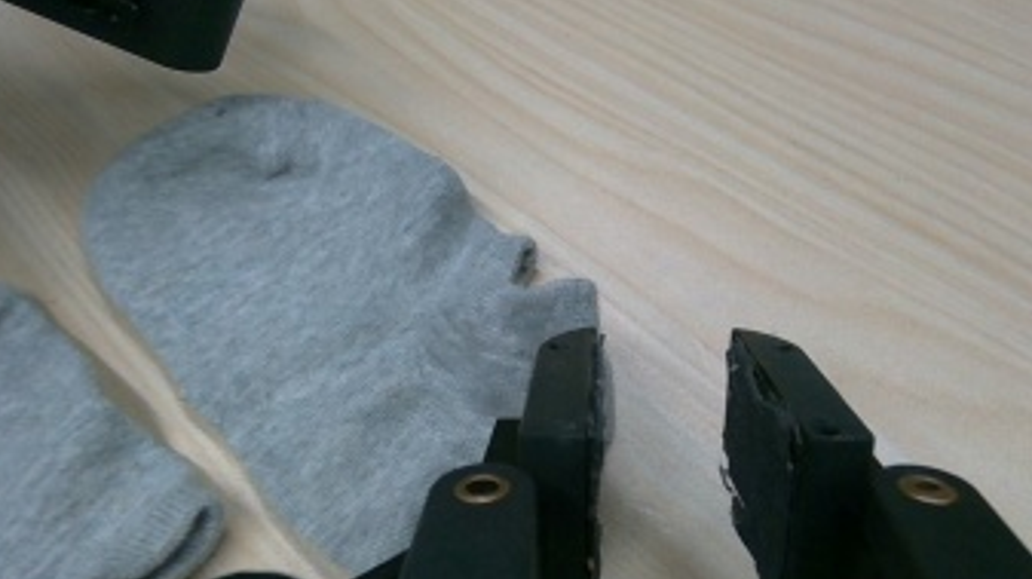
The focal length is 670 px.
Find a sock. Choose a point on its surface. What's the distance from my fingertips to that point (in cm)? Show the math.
Where the fingertips would meet: pixel (658, 381), depth ≈ 11.2 cm
Sock: pixel (310, 274), depth ≈ 15.9 cm
Ahead = object depth − fingertip depth = 15.9 − 11.2 = 4.7 cm
Right of the fingertips ≈ -7.9 cm
Down from the fingertips ≈ -2.3 cm
Straight-line distance = √(ahead² + right² + down²) = √(4.7² + (-7.9)² + (-2.3)²) = 9.5 cm
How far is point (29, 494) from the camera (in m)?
0.135
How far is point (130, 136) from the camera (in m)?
0.189
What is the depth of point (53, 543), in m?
0.130
